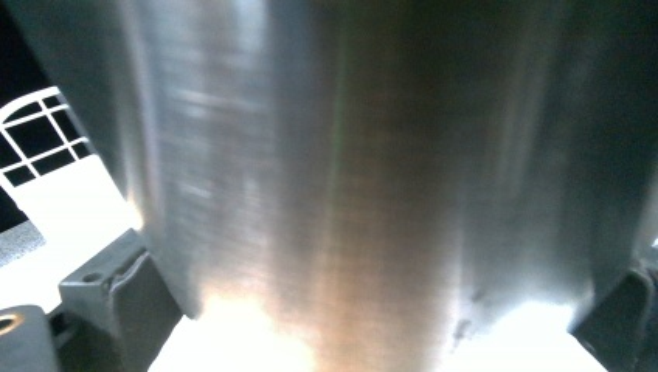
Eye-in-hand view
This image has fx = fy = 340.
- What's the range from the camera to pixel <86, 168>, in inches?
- Roughly 9.1in.
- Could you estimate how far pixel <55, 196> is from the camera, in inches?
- Looks like 8.3in.
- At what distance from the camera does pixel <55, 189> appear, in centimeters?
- About 21.5cm from the camera.
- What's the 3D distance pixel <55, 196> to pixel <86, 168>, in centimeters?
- approx 2.8cm
